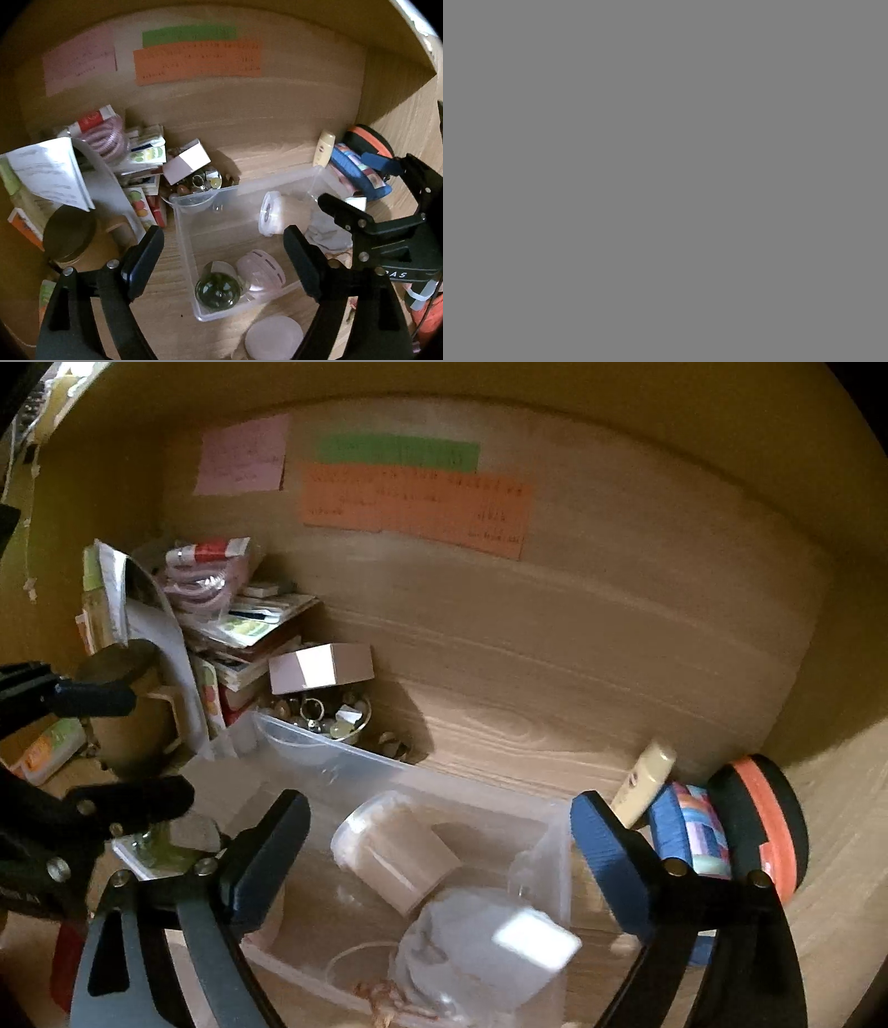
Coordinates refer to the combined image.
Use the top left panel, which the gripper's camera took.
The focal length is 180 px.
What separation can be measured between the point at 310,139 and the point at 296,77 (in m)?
0.156

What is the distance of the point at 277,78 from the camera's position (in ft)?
0.889

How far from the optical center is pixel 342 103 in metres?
0.332

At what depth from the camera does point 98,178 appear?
15.9cm

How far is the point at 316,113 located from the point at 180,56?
0.303m

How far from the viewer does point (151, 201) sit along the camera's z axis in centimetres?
23.0

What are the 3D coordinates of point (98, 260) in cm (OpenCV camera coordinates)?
(-14.0, 9.0, 14.9)

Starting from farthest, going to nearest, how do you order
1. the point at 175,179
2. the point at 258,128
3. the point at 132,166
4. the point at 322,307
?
1. the point at 258,128
2. the point at 175,179
3. the point at 132,166
4. the point at 322,307

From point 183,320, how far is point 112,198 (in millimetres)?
175

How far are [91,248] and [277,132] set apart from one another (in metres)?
0.367

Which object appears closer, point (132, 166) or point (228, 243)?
point (132, 166)

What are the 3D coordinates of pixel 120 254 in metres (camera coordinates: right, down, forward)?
(-0.140, 0.102, 0.202)

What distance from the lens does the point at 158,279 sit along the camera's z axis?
0.688 feet

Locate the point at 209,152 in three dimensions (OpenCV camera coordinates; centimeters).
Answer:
(-2.1, -5.2, 33.0)

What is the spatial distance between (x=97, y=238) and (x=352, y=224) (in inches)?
9.39

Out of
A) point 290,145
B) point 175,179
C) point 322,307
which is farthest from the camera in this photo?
point 290,145

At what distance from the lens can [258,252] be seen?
0.181 metres

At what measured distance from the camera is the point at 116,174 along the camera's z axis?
0.602 ft

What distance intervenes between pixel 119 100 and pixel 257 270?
0.300 m

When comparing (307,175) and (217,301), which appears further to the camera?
(307,175)

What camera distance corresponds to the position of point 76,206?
122 millimetres

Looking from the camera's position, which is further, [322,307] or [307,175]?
[307,175]

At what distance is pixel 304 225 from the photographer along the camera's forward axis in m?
0.226
